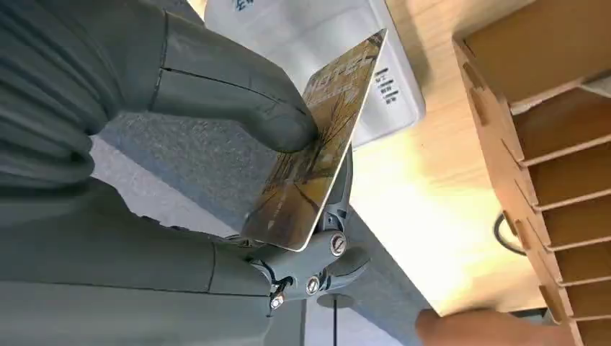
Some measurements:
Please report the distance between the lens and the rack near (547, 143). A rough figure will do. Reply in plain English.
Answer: Around 14cm.
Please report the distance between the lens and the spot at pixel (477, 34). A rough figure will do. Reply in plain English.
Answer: Around 17cm.
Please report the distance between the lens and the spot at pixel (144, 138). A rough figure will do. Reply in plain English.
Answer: Around 125cm.
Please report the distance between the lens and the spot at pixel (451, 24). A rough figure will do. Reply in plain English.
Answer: Around 17cm.
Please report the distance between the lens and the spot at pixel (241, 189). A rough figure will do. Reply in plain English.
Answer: Around 145cm.
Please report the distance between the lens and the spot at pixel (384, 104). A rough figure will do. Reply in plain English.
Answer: Around 18cm.
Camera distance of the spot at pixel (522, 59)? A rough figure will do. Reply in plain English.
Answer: The spot at pixel (522, 59) sits about 14cm away.
